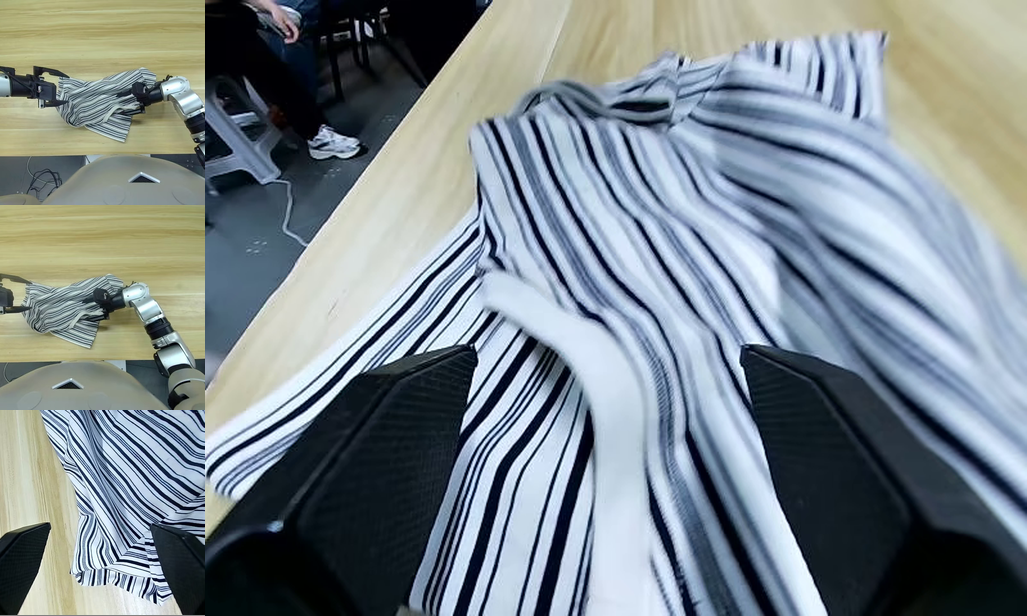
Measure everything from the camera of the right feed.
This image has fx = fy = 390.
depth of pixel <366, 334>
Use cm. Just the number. 15.3
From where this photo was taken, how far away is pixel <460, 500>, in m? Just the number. 0.109
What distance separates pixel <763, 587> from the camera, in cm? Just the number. 8.8
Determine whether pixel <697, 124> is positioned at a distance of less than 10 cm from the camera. No.
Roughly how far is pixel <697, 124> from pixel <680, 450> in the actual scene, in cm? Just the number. 15.8
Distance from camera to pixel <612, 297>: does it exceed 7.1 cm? Yes.
